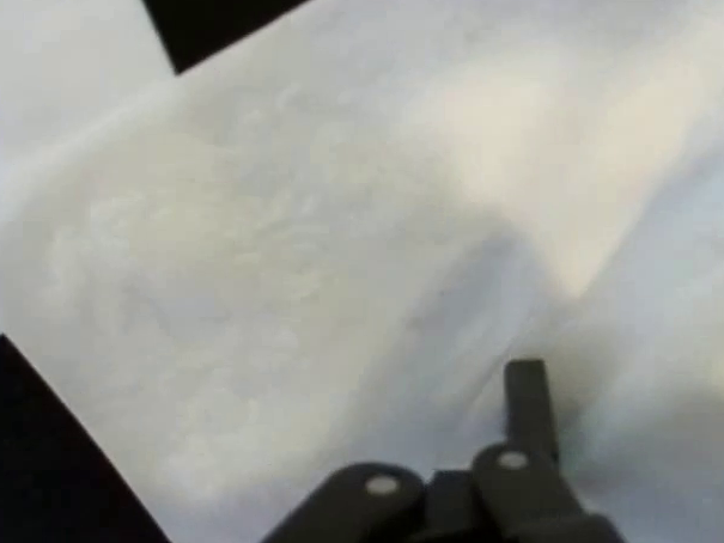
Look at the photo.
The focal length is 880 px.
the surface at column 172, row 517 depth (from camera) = 18.6 centimetres.
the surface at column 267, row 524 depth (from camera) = 18.1 centimetres.
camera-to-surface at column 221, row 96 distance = 15.9 centimetres.
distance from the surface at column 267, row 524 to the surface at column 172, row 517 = 2.0 centimetres.
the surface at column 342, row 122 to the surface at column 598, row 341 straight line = 5.9 centimetres.
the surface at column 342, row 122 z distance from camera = 15.3 centimetres.
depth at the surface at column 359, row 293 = 16.1 centimetres.
